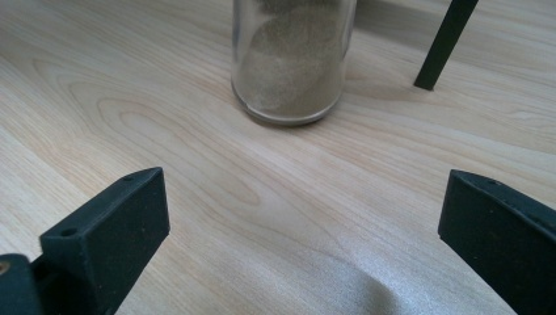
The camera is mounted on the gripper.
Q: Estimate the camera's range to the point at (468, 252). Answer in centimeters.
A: 7.6 centimeters
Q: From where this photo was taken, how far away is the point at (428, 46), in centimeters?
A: 22.1 centimeters
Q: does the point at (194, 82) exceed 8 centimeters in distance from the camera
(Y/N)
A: Y
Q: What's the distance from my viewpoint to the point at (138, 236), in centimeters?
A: 6.8 centimeters
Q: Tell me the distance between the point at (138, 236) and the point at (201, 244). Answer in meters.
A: 0.044 meters
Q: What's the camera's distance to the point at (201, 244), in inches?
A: 4.3 inches
